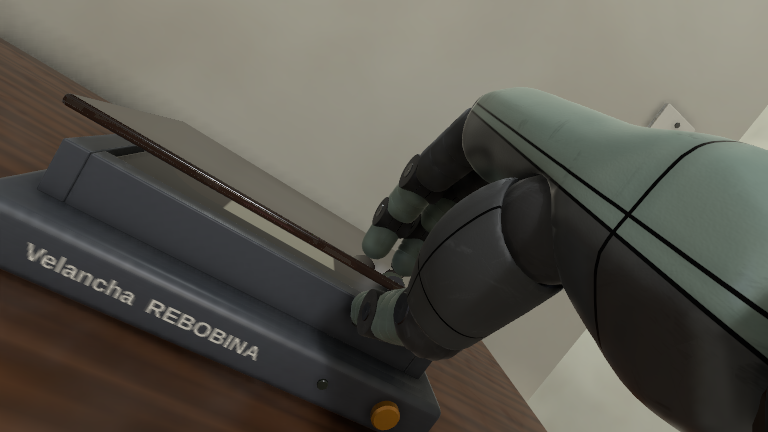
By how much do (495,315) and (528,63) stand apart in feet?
1.752

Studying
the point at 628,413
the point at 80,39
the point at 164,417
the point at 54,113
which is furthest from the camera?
the point at 628,413

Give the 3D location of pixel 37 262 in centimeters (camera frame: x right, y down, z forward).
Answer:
(-14.6, 2.0, 15.5)

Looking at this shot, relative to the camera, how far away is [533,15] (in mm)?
520

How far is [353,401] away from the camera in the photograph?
20.0cm

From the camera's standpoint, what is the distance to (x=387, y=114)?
522mm

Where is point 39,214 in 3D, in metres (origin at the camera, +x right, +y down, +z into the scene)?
(-0.145, -0.001, 0.154)

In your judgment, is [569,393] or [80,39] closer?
[80,39]

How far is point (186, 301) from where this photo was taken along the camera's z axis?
17.0 cm

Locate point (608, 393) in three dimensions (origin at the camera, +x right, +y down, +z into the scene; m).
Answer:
(1.100, 0.870, 1.801)

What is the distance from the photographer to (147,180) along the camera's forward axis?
17.7cm

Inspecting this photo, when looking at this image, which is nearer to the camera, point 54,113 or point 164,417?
point 164,417

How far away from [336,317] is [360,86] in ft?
1.249

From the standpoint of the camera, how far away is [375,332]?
0.153m

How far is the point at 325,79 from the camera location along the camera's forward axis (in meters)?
0.497

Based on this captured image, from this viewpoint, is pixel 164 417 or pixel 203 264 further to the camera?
pixel 203 264

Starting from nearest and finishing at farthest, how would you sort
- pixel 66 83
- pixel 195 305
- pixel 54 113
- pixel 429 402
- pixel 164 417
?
1. pixel 164 417
2. pixel 195 305
3. pixel 429 402
4. pixel 54 113
5. pixel 66 83

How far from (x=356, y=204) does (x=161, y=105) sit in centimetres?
28.6

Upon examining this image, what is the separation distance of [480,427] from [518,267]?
0.846ft

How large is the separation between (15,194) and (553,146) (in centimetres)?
20.9

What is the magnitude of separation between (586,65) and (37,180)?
63.7 centimetres

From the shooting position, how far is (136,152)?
0.700 feet

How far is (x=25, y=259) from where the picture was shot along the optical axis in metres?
0.154
